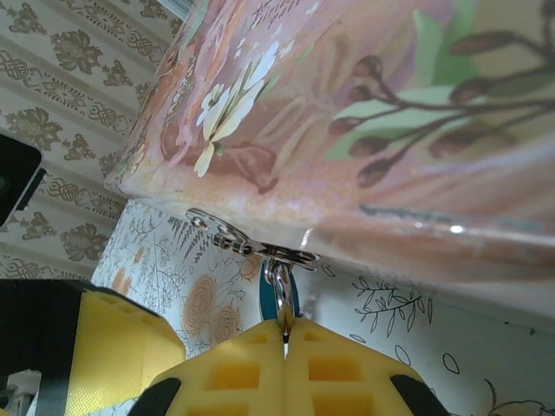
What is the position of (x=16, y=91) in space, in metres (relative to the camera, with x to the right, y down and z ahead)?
(-0.398, -0.176, 0.506)

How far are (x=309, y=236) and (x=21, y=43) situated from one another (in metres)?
0.637

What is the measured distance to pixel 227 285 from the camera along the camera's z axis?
20.8 cm

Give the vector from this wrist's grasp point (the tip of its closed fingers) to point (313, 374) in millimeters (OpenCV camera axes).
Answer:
(6, 0, -22)

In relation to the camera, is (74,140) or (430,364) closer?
(430,364)

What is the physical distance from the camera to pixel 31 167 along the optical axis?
146 mm

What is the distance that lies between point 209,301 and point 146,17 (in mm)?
574

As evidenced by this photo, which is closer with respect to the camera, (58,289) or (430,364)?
(430,364)

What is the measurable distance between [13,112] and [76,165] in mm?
112

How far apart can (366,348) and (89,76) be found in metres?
0.635

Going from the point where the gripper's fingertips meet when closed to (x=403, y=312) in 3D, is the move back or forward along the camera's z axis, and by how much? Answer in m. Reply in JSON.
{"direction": "forward", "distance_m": 0.023}

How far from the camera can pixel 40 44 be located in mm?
515

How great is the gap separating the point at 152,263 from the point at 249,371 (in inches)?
11.12

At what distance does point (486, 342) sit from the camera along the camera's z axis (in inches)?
3.70

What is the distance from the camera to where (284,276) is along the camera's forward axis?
0.331ft

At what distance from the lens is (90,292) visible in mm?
164

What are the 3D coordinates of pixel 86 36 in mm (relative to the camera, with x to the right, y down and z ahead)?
(-316, -279, 545)

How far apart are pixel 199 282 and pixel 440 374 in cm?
17.4

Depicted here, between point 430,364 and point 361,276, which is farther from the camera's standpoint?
point 361,276

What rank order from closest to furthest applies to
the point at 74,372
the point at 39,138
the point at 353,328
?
the point at 353,328
the point at 74,372
the point at 39,138

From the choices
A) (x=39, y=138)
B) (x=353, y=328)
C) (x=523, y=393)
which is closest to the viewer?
(x=523, y=393)

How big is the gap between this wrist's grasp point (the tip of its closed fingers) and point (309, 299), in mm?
60

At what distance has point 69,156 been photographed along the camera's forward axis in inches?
21.75

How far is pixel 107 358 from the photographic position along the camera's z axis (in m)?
0.153

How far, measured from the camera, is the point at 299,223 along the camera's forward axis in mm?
70

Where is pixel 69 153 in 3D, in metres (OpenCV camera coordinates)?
(-0.346, -0.089, 0.552)

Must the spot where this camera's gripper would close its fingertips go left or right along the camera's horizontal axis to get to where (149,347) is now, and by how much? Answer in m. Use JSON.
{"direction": "left", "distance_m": 0.060}
